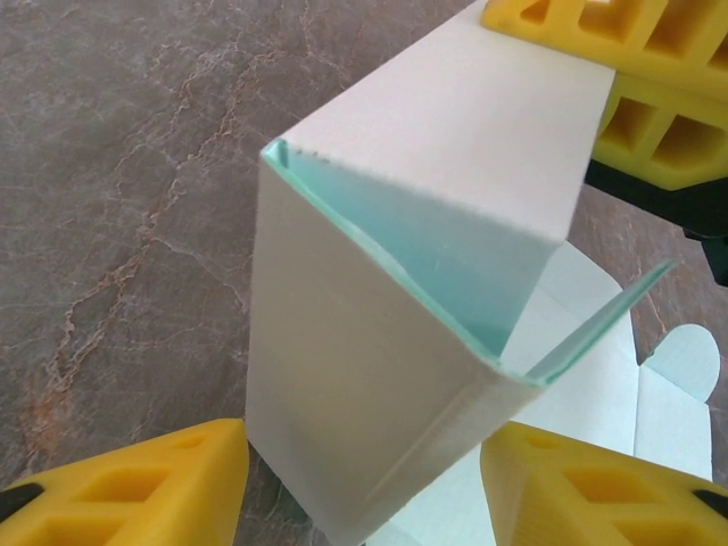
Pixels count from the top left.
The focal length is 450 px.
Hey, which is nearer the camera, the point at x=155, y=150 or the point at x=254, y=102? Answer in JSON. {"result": "point at x=155, y=150"}
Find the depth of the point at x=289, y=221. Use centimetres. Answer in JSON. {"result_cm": 6.1}
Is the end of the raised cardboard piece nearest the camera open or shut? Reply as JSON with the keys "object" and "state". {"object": "raised cardboard piece", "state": "open"}
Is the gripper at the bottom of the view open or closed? Open, with its fingers apart
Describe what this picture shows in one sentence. A partly folded white cardboard box with a pale green inside is seen up close among yellow gripper fingers, with more flat card lying on a grey-brown marbled surface.
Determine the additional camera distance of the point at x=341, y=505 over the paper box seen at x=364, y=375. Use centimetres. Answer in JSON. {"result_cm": 3.4}
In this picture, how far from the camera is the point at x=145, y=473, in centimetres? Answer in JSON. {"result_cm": 7.1}
